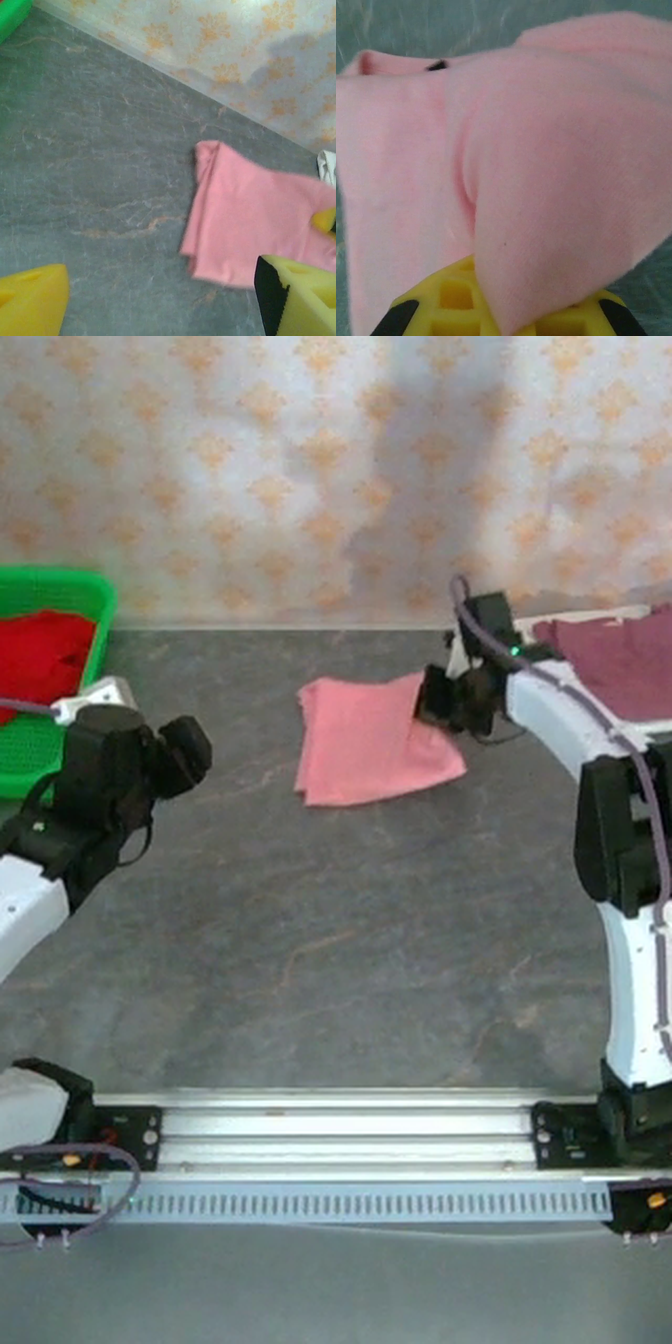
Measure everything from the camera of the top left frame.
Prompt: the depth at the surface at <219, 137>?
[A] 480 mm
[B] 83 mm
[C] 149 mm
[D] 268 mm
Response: [A] 480 mm

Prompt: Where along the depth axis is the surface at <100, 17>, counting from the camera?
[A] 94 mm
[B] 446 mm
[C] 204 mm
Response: [B] 446 mm

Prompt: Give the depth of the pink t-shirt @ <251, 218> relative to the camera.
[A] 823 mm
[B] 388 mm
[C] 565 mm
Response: [B] 388 mm

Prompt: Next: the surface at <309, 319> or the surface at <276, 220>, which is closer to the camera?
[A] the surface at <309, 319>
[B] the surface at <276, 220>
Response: [A] the surface at <309, 319>

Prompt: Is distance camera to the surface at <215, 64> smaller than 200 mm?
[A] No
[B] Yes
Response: [A] No

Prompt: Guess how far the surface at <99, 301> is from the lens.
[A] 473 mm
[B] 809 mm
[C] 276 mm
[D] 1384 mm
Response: [C] 276 mm

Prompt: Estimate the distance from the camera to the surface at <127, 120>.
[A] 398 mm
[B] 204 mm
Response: [A] 398 mm

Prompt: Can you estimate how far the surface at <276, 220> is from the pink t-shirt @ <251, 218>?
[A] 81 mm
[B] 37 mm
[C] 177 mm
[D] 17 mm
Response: [B] 37 mm

